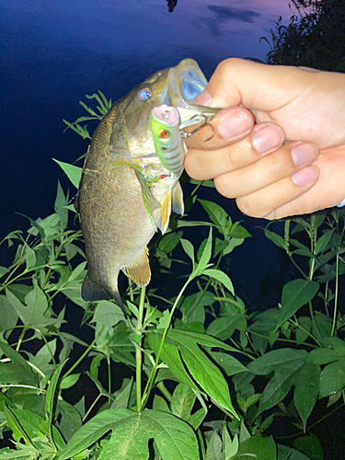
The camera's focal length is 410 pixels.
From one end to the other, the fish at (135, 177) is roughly 19 cm.
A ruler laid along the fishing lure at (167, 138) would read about 4 cm.
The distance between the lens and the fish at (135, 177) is 30 cm.
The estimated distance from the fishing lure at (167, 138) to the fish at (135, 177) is 7 cm.
